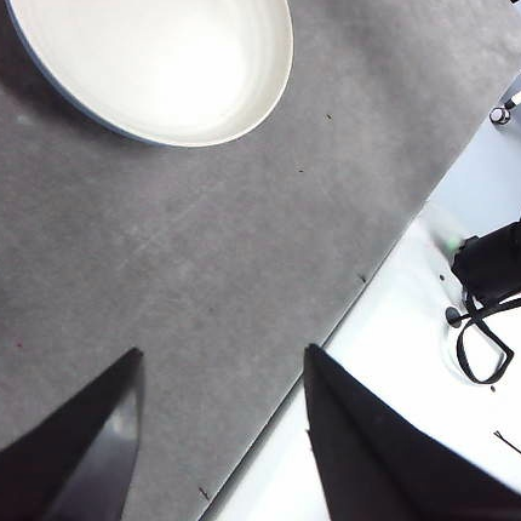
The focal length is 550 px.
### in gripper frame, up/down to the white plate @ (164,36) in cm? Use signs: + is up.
6

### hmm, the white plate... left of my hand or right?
left

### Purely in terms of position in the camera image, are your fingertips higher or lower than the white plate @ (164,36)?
lower

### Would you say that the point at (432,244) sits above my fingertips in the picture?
yes

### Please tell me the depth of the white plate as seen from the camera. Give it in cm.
42

